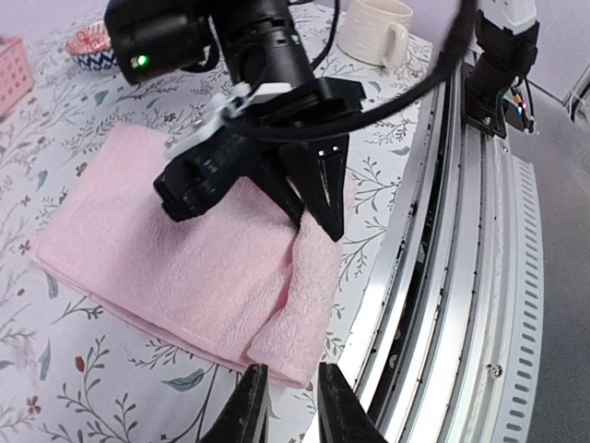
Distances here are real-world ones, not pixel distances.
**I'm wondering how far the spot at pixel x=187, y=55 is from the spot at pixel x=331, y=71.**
~0.244 meters

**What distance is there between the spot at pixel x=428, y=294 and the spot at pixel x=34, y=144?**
~0.424 meters

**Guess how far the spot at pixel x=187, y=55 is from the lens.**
~0.183 meters

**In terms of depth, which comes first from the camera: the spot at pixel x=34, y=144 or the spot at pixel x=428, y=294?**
the spot at pixel x=428, y=294

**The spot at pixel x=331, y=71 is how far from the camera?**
~0.379 meters

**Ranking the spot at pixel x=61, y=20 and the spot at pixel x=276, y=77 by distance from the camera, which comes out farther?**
the spot at pixel x=61, y=20

